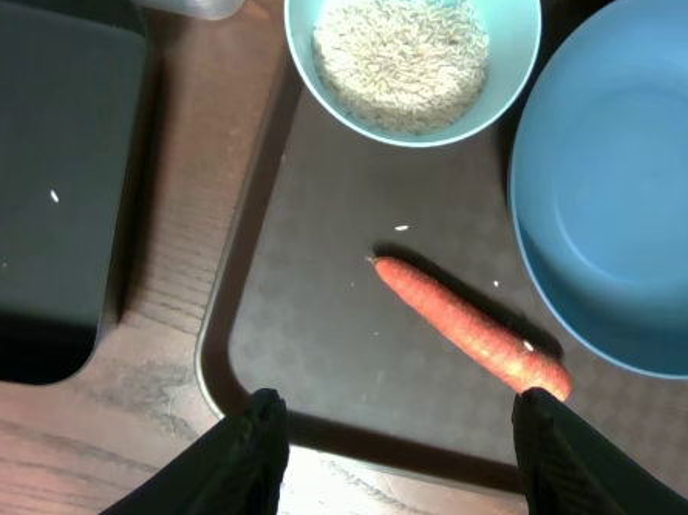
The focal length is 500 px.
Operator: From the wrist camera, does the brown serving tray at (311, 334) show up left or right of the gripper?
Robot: left
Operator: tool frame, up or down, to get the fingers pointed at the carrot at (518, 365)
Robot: down
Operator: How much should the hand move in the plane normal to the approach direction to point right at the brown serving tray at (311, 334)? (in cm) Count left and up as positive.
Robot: 4.7, -10.0
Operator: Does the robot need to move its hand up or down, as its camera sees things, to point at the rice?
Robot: up
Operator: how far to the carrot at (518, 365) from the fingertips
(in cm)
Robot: 18.9
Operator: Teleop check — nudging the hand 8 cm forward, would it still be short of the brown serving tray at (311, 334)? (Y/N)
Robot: Y
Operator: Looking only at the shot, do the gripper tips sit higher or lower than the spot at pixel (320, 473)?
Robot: higher
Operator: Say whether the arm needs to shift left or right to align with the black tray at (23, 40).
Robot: left
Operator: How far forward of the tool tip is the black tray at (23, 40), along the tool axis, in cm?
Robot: 20.1
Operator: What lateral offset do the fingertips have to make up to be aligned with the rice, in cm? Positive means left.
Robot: -0.2
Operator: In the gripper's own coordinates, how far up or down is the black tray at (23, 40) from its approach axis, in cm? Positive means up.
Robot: 5.1
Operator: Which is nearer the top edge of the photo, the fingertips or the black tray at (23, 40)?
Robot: the black tray at (23, 40)
